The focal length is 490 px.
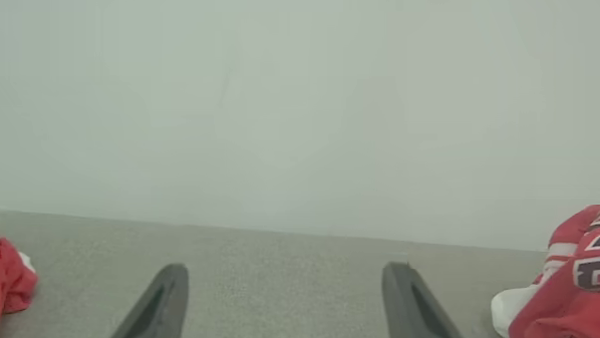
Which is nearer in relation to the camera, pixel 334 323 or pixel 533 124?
pixel 334 323

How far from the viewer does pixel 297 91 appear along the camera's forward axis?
0.612m

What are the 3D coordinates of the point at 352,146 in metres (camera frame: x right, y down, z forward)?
(0.067, -0.026, 0.637)

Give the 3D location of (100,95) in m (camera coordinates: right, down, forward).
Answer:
(-0.235, -0.086, 0.589)

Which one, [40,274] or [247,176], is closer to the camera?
[40,274]

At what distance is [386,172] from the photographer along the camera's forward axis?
651 mm

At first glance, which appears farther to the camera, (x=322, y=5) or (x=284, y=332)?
(x=322, y=5)

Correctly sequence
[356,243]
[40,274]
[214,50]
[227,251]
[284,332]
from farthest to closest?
[214,50], [356,243], [227,251], [40,274], [284,332]

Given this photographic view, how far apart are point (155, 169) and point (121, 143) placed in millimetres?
49

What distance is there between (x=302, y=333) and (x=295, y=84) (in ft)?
1.214

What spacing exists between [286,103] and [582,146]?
0.401 meters

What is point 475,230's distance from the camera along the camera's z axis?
0.689m

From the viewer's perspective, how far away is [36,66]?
1.879ft

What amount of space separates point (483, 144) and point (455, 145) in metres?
0.038

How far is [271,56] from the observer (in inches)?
23.59

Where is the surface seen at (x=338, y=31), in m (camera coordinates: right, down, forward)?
(0.044, -0.155, 0.600)

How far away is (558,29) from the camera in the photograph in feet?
2.058

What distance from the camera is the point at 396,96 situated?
0.628 m

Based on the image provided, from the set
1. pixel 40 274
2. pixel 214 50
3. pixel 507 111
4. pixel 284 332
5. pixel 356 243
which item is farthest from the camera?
pixel 507 111

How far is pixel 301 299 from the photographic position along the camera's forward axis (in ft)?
1.125

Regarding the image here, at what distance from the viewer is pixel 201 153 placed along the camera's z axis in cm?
61.9

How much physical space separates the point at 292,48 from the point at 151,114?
185 millimetres

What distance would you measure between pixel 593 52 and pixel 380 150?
0.931 feet
